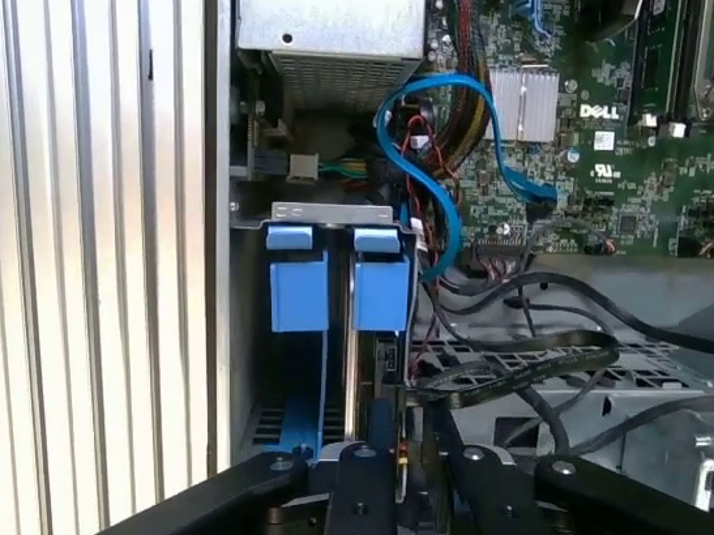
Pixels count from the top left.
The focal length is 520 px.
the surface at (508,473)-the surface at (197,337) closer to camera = surface at (508,473)
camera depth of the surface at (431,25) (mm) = 289
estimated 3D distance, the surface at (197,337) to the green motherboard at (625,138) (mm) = 312
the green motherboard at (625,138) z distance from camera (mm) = 331
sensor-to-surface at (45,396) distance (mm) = 348
